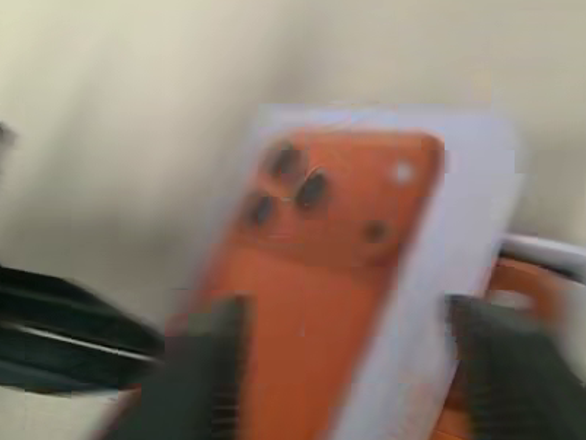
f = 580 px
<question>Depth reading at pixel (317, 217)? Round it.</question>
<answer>16cm</answer>
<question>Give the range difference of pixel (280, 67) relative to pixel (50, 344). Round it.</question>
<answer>10cm</answer>
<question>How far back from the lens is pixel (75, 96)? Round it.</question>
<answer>31cm</answer>
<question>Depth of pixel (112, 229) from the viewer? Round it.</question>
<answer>26cm</answer>
